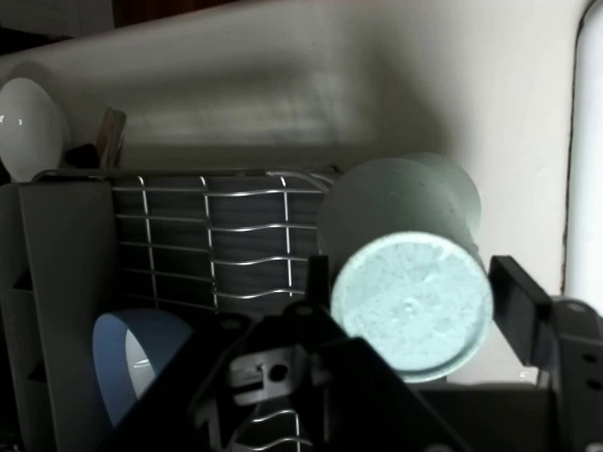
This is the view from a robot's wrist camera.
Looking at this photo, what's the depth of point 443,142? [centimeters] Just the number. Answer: 37.9
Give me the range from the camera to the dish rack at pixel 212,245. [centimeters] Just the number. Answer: 46.3
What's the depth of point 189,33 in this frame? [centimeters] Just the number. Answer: 48.9
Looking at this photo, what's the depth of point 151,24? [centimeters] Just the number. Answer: 51.6
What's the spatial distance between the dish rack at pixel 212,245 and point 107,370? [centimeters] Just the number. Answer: 18.1
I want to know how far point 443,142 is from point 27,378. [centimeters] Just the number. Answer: 46.6
